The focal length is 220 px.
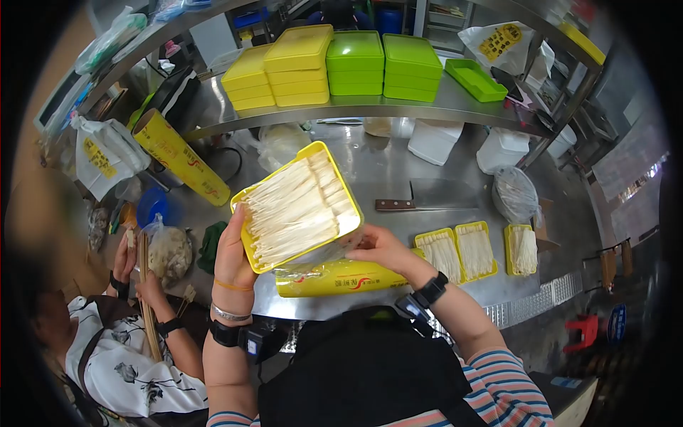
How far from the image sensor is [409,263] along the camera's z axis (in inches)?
14.19

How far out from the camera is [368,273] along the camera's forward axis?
1.594 feet

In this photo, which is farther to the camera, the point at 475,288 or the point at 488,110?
the point at 475,288

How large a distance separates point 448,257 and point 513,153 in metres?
0.402

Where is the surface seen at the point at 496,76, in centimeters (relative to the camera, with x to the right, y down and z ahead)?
(53.8, -47.7, 51.4)

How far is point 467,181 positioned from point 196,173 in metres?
0.863

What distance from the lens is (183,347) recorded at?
0.961 feet

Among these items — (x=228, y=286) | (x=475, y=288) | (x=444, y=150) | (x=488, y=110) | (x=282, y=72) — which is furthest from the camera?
(x=444, y=150)

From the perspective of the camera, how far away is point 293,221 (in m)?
0.270

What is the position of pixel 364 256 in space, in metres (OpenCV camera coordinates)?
(0.036, 0.077, 0.374)

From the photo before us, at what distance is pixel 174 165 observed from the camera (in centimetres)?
43.6

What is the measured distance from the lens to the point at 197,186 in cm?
54.9

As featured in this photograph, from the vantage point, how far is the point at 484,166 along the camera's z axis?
24.81 inches

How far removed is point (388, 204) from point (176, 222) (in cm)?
77.3

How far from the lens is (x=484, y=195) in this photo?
64.2cm

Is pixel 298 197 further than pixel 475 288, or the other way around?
pixel 475 288

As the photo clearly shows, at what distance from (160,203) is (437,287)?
101.3cm

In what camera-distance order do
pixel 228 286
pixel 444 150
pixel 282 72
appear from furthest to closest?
pixel 444 150, pixel 282 72, pixel 228 286

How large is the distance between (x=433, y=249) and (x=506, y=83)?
634 millimetres

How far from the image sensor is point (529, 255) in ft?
1.573

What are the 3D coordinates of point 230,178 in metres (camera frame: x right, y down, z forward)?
(-0.442, -0.129, 0.766)

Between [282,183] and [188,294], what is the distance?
540mm

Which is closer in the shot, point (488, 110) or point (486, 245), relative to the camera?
point (488, 110)
